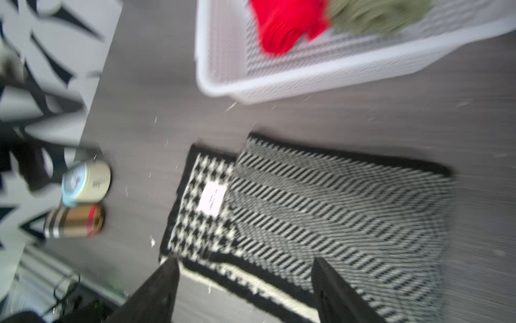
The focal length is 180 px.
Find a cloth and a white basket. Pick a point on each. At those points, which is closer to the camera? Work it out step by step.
Cloth: at (287, 19), depth: about 26.8 cm
White basket: at (341, 59), depth: about 19.9 cm
Comparison: 19.9 < 26.8
Answer: white basket
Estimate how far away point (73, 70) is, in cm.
49.8
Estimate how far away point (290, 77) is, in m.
0.217
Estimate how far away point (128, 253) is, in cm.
37.8
